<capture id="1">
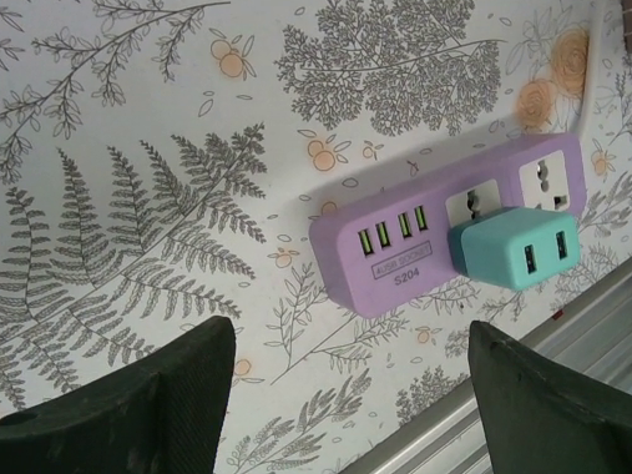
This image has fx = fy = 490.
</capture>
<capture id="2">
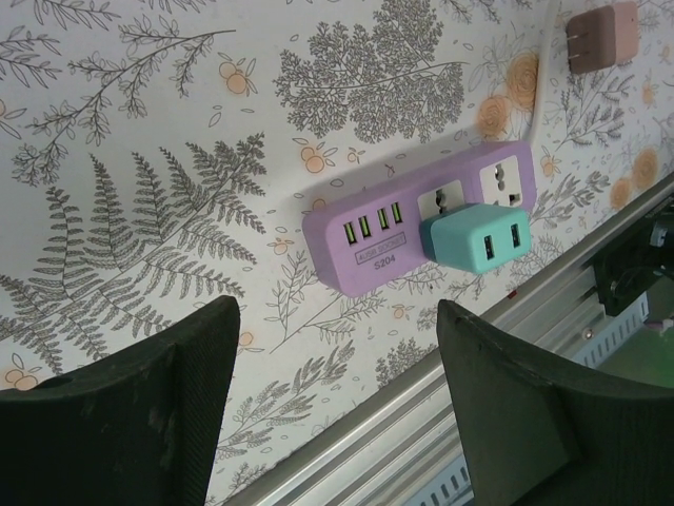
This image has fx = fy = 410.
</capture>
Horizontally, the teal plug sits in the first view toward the right.
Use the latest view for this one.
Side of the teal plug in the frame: right.
